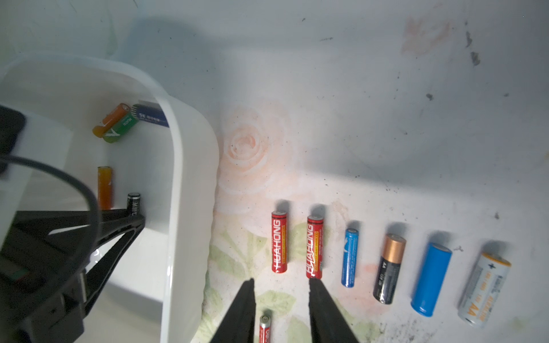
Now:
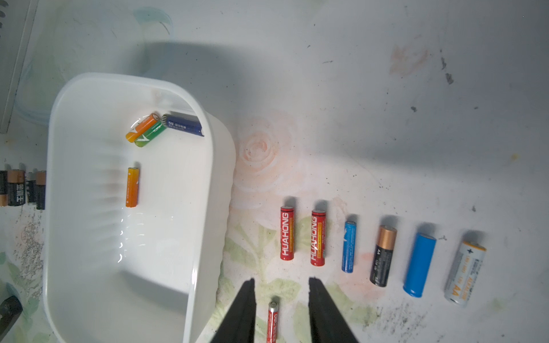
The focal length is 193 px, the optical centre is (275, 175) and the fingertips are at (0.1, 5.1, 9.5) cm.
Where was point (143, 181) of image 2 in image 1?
[115, 182]
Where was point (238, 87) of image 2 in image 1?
[220, 70]
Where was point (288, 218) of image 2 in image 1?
[280, 225]
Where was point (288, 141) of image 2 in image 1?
[280, 136]
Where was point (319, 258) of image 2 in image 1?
[316, 271]
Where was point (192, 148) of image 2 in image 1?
[167, 143]
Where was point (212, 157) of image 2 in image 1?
[182, 153]
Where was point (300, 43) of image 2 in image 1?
[294, 16]
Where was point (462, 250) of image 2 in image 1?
[482, 264]
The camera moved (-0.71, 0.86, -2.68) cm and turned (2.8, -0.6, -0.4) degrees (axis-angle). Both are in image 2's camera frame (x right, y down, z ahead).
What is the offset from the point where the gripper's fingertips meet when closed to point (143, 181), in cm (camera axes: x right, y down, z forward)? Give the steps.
Match in image 1: (115, 182)
Lens distortion: small
Corrected for the turn = (115, 182) rotated by (-2.8, 0.6, 0.4) degrees = (118, 190)
Shift in x = 118 - 143 = -25 px
Pixels from centre = 118 - 275 = -157 px
Depth = (focal length * move right - pixels from centre * move ahead) / shift = (193 * (-0.71) - (-157) * (-2.68)) / (-25) = (-137.03 - 420.76) / (-25) = -557.79 / (-25) = 22.3 cm
Right of the camera = (x - centre x) * depth / focal length = (143 - 275) * 22.3 / 193 = -15.3 cm
Down from the camera = (y - centre y) * depth / focal length = (181 - 175) * 22.3 / 193 = 0.7 cm
Offset = (right, down, depth) - fingertips = (-15.3, 0.7, 22.3) - (0.1, 5.1, 9.5) = (-15.4, -4.4, 12.8) cm
Between the fingers? no
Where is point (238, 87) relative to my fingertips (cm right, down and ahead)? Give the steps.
Match in image 1: (220, 70)
Lens distortion: small
Corrected for the turn = (220, 70) rotated by (-2.8, 0.6, 0.4) degrees = (224, 82)
Shift in x = 224 - 238 = -14 px
Pixels from centre = 224 - 275 = -51 px
Depth = (focal length * move right - pixels from centre * move ahead) / shift = (193 * (-0.71) - (-51) * (-2.68)) / (-14) = (-137.03 - 136.68) / (-14) = -273.71 / (-14) = 19.6 cm
Right of the camera: about -3.7 cm
Down from the camera: about -8.4 cm
Offset = (right, down, depth) - fingertips = (-3.7, -8.4, 19.6) - (0.1, 5.1, 9.5) = (-3.8, -13.5, 10.1) cm
Between the fingers? no
